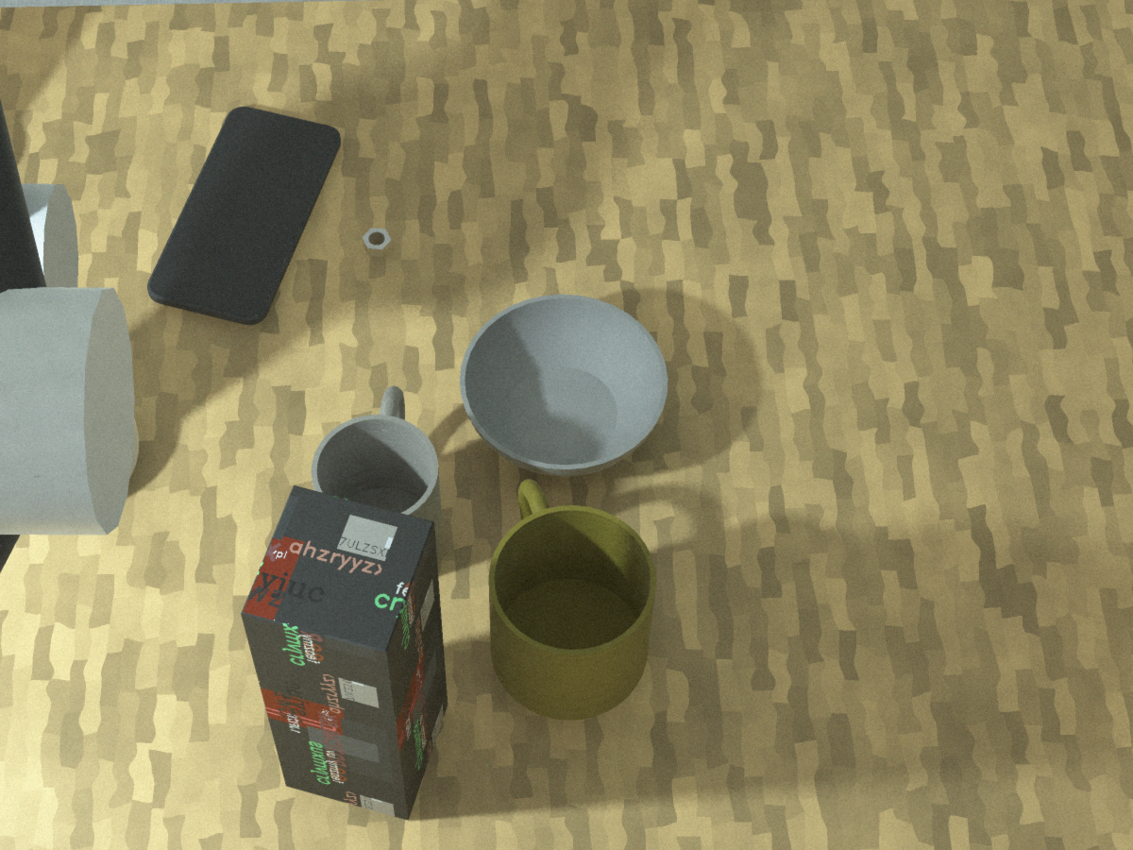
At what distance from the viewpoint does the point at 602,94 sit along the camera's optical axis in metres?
1.358

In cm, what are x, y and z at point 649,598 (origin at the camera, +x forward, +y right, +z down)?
(106.9, 4.3, 9.1)

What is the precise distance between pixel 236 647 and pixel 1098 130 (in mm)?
659

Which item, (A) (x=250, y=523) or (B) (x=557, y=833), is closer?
(B) (x=557, y=833)

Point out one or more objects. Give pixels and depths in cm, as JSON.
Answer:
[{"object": "mug", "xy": [569, 605], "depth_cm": 115.5}, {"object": "nut", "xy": [375, 236], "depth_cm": 128.8}]

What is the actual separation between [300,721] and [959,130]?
2.033ft

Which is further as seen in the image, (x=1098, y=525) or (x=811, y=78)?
(x=811, y=78)

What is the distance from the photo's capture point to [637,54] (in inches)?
54.23

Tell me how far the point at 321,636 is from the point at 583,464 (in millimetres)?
282

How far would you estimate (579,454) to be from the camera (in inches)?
47.50

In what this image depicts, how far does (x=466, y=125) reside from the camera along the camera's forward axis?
4.404ft

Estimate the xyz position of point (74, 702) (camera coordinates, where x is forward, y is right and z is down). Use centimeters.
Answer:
(112.2, -27.1, 15.3)

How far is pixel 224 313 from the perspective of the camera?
1.251 m

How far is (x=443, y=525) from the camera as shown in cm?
118.5

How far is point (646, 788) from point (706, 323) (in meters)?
0.308

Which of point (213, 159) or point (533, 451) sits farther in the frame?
point (213, 159)

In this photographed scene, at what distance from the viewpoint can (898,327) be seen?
1.264 metres

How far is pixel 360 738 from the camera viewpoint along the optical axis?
1.008 m
